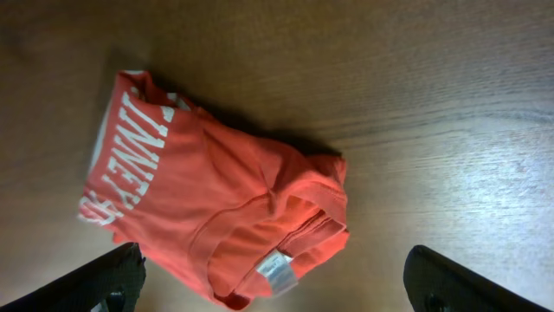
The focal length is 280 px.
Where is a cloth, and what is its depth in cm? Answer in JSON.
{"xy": [202, 191], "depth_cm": 23.8}
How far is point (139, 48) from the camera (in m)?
0.232
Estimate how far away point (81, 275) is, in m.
0.068
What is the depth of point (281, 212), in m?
0.238
